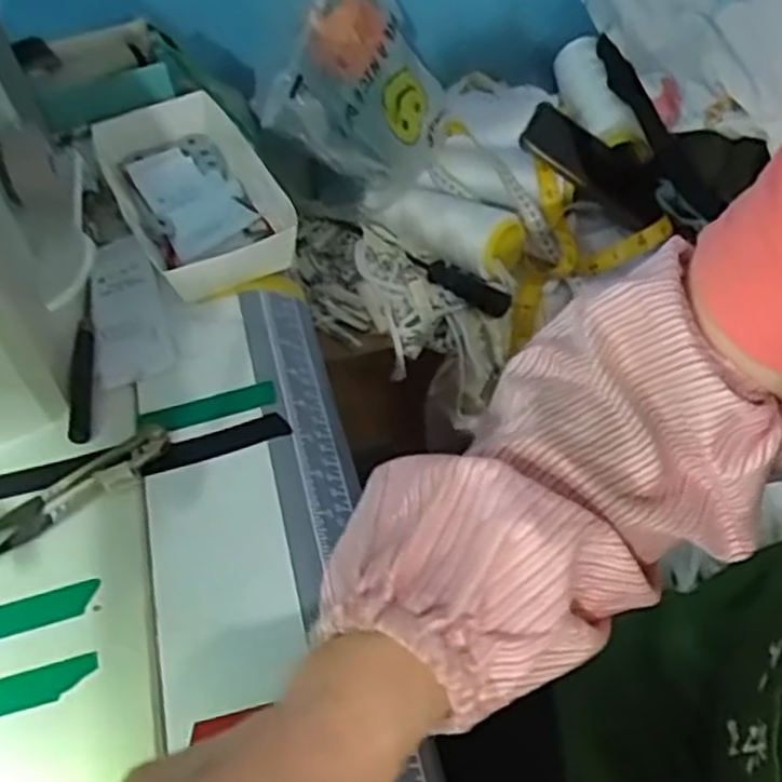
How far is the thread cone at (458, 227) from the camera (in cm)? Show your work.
Opposite edges: (374, 214), (518, 261)
True size across the view ~ 14.0 cm
Size in pixels = sqrt((518 - 374)**2 + (261 - 214)**2) = 151 px
Focal length ~ 810 px
Depth = focal length * true size / size in pixels = 810 * 14.0 / 151 = 75.1 cm
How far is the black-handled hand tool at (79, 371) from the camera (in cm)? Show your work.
Opposite edges: (88, 281), (80, 444)
True size across the view ~ 9.5 cm
Size in pixels = sqrt((88 - 80)**2 + (444 - 281)**2) = 163 px
Depth = focal length * true size / size in pixels = 810 * 9.5 / 163 = 47.2 cm
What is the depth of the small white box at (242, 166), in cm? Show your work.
Opposite edges: (153, 104), (241, 286)
True size across the view ~ 13.5 cm
Size in pixels = sqrt((241 - 153)**2 + (286 - 104)**2) = 202 px
Depth = focal length * true size / size in pixels = 810 * 13.5 / 202 = 54.1 cm
